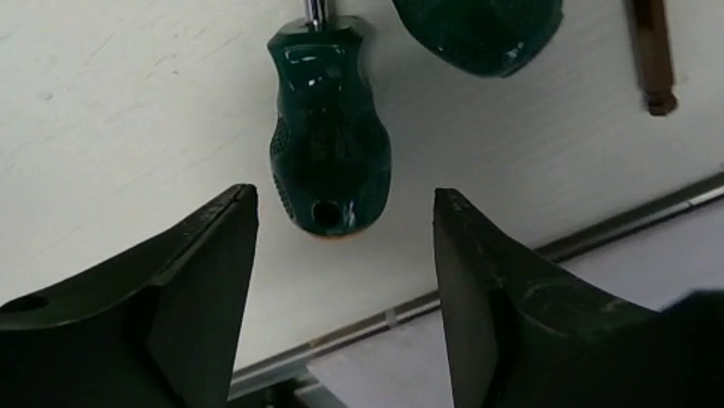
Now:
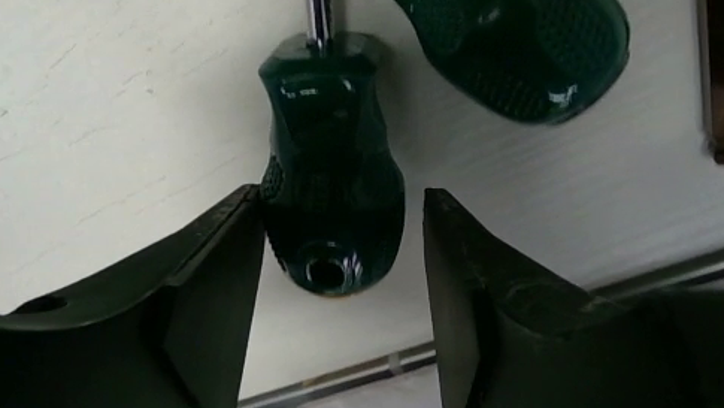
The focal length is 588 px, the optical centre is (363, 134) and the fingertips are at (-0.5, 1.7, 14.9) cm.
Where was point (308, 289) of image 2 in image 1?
[312, 232]
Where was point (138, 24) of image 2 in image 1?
[166, 14]
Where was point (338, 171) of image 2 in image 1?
[334, 125]
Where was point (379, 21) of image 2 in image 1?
out of view
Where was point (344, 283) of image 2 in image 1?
[342, 225]
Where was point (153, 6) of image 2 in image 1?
out of view
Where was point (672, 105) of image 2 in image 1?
[610, 65]
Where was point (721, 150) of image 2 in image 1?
[653, 102]
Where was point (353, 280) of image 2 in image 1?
[348, 225]
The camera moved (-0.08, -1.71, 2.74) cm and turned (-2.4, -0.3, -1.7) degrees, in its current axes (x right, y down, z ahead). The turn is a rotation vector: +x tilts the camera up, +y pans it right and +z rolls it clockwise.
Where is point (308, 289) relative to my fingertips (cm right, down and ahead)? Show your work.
Same point in image 1: (312, 232)
Lens distortion: small
Without the rotation = (312, 232) rotated by (2.4, 0.3, 1.7) degrees = (313, 205)
Parallax in y = 205 - 289 = -84 px
Pixels from centre = 205 - 134 = 71 px
Depth = (focal length * move down - pixels from centre * move ahead) / parallax = (588 * (-1.71) - 71 * 2.74) / (-84) = (-1005.48 - 194.54) / (-84) = -1200.02 / (-84) = 14.3 cm
Right of the camera = (x - centre x) * depth / focal length = (308 - 363) * 14.3 / 588 = -1.3 cm
Down from the camera = (y - centre y) * depth / focal length = (289 - 134) * 14.3 / 588 = 3.8 cm
From the fingertips = (right, down, depth) - fingertips = (-1.3, 3.8, 14.3) - (-0.5, 1.7, 14.9) = (-0.8, 2.1, -0.6) cm
Would closing now pinch that exact spot? yes
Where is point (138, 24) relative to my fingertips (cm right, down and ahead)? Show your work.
Same point in image 1: (166, 14)
Lens distortion: small
Without the rotation = (166, 14) rotated by (2.4, 0.3, 1.7) degrees = (172, -17)
Parallax in y = -17 - 24 = -41 px
Pixels from centre = -17 - 134 = -151 px
Depth = (focal length * move down - pixels from centre * move ahead) / parallax = (588 * (-1.71) - (-151) * 2.74) / (-41) = (-1005.48 - (-413.74)) / (-41) = -591.74 / (-41) = 14.4 cm
Right of the camera = (x - centre x) * depth / focal length = (138 - 363) * 14.4 / 588 = -5.5 cm
Down from the camera = (y - centre y) * depth / focal length = (24 - 134) * 14.4 / 588 = -2.7 cm
From the fingertips = (right, down, depth) - fingertips = (-5.5, -2.7, 14.4) - (-0.5, 1.7, 14.9) = (-5.0, -4.4, -0.5) cm
Would closing now pinch that exact spot? no
